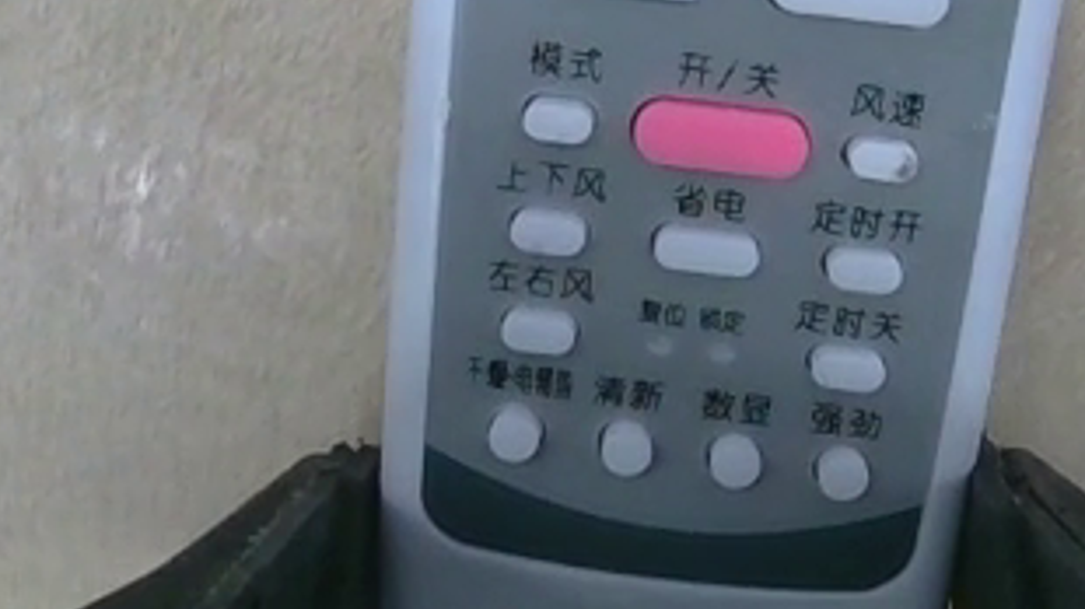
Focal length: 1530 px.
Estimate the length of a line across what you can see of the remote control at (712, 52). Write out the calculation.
Actual span ≈ 5.2 cm
Edges: (415, 25), (1045, 84)
Apparent span = √((1045 - 415)² + (84 - 25)²) = 633 px
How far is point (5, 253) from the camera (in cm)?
15.2
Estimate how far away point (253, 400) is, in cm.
15.6
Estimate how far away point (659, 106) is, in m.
0.12
